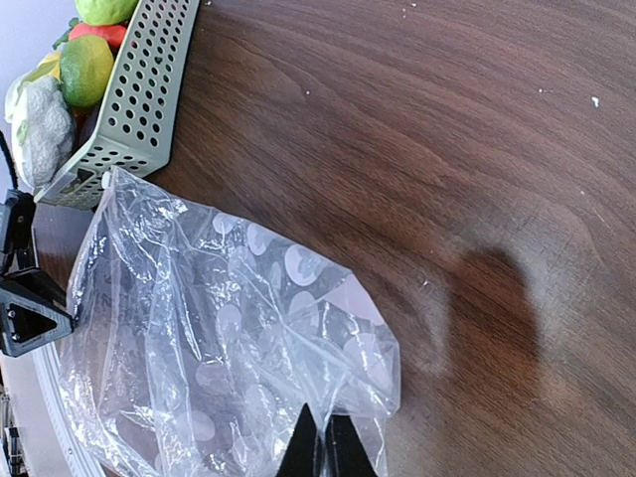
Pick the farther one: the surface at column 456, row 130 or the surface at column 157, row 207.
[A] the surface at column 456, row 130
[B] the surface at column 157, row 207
B
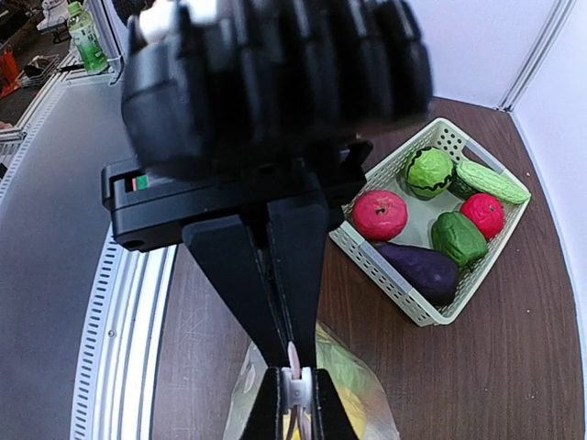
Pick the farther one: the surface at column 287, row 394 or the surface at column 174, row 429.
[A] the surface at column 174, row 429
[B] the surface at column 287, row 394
A
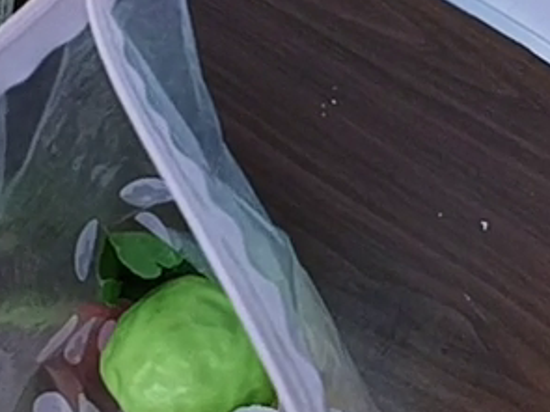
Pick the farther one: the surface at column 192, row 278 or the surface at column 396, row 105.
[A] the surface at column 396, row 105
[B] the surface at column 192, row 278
A
